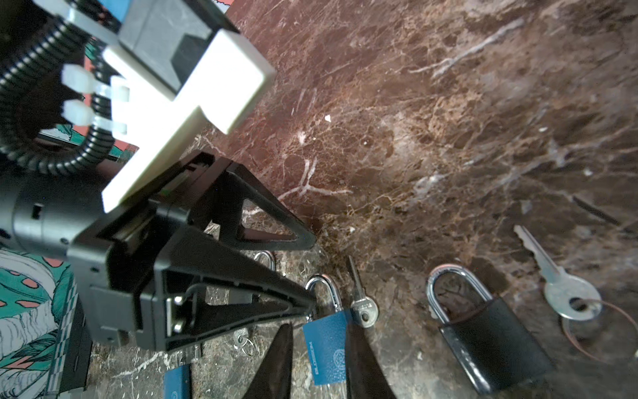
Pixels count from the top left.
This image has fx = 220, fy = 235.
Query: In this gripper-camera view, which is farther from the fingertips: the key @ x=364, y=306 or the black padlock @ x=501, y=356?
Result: The black padlock.
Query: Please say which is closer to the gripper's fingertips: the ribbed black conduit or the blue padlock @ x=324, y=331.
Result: The blue padlock.
